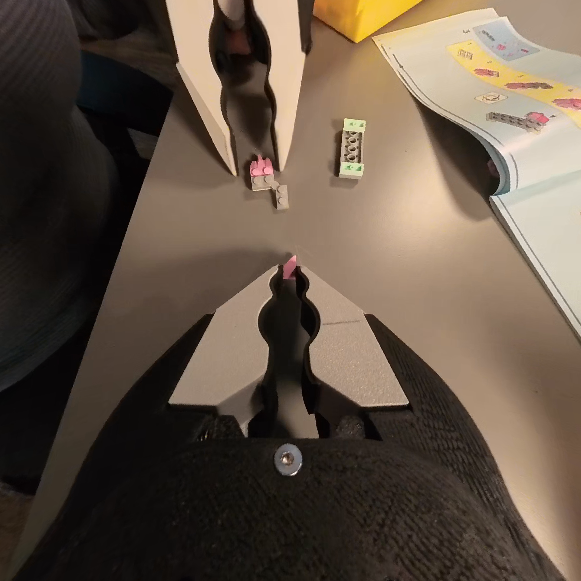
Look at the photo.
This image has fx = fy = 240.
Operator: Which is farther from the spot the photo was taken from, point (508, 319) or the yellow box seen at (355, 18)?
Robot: The more distant is the yellow box seen at (355, 18).
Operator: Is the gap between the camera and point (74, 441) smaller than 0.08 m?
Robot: No.
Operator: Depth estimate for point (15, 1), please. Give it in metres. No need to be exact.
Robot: 0.13 m, roughly.
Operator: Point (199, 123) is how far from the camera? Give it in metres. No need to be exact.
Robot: 0.19 m or so.
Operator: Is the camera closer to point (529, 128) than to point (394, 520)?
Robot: No.
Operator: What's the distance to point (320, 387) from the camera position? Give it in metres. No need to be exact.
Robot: 0.07 m from the camera.
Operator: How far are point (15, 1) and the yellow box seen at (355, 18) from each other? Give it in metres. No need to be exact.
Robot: Around 0.22 m.
